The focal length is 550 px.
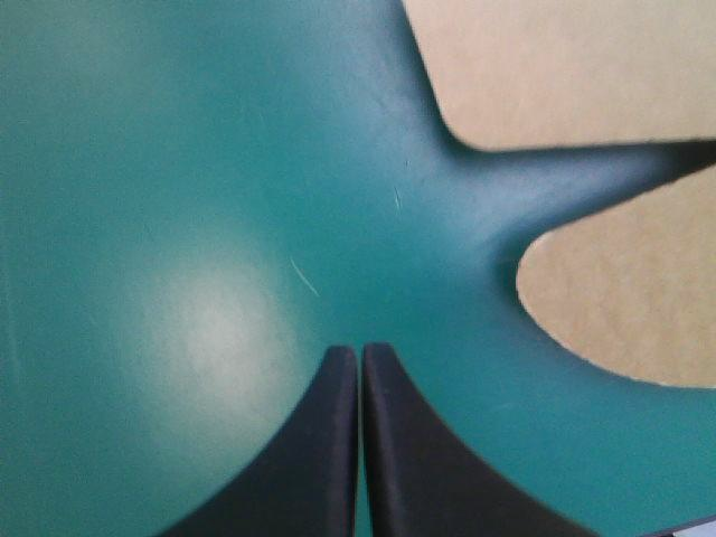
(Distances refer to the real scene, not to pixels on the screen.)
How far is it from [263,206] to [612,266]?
146mm

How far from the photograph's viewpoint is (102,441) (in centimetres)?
26.0

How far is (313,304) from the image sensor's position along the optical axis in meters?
0.24

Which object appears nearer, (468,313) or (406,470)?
(406,470)

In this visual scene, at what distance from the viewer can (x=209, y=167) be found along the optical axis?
25.1 cm

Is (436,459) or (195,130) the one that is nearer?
(436,459)

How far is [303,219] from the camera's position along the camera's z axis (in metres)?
0.24

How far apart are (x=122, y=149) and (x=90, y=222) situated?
0.123 ft

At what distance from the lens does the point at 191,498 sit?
0.25m

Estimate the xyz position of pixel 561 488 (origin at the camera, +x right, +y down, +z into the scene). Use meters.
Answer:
(0.085, 0.101, 0.228)

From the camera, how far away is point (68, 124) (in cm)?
26.1

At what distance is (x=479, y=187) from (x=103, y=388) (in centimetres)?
19.4

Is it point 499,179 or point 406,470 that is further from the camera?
point 499,179

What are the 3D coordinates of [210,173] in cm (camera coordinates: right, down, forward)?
(-6.5, -3.0, 25.1)

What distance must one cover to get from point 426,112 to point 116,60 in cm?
14.4

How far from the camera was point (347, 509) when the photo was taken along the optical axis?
66mm

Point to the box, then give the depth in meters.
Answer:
[610,303], 0.213 meters

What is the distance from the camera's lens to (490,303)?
23.2cm
